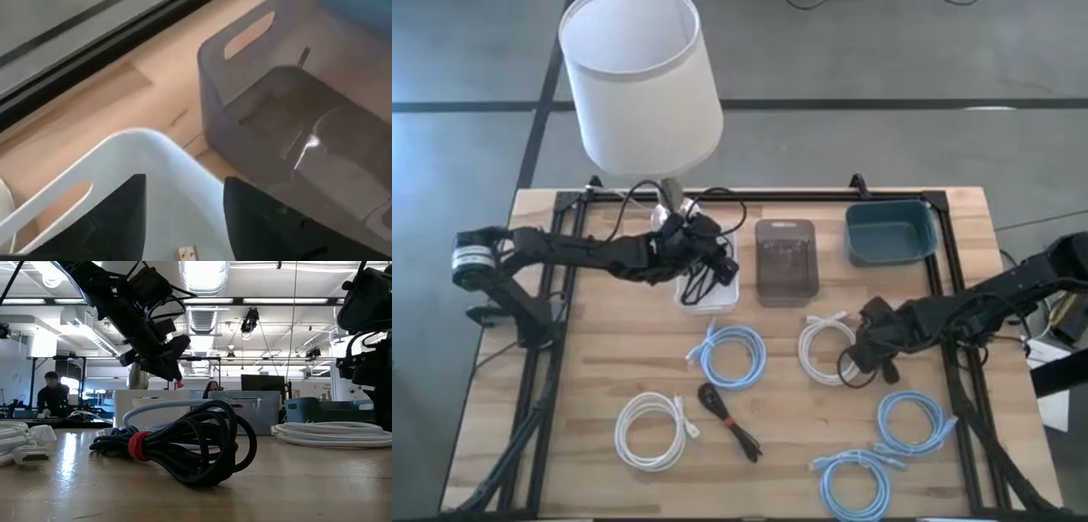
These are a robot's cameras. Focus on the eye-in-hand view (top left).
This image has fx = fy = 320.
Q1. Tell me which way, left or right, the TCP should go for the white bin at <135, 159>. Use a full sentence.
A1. To reach the white bin at <135, 159>, the hand has to go left.

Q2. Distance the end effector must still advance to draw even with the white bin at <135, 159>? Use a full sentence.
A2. The axial distance from the jaws to the white bin at <135, 159> is 0.071 meters.

